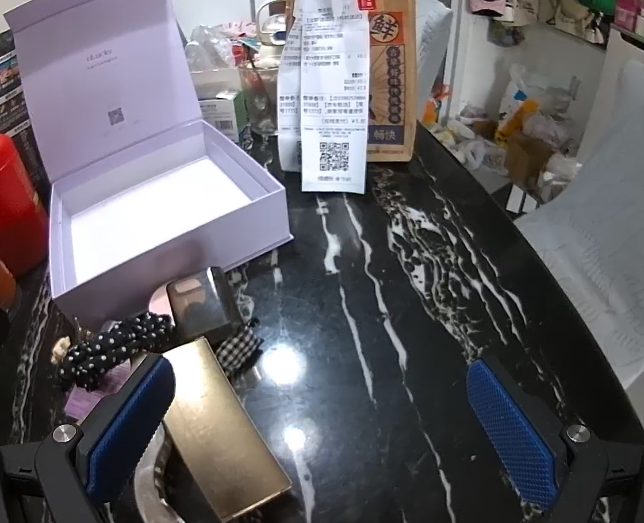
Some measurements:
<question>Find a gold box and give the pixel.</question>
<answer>(220, 435)</answer>
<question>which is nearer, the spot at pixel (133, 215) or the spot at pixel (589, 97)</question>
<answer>That would be the spot at pixel (133, 215).</answer>
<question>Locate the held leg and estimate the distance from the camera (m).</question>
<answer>I can't tell, because I don't see any held leg.</answer>
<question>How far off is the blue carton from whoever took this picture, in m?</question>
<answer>I can't find the blue carton in this picture.</answer>
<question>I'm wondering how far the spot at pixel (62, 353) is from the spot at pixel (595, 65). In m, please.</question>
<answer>approx 2.373 metres</answer>
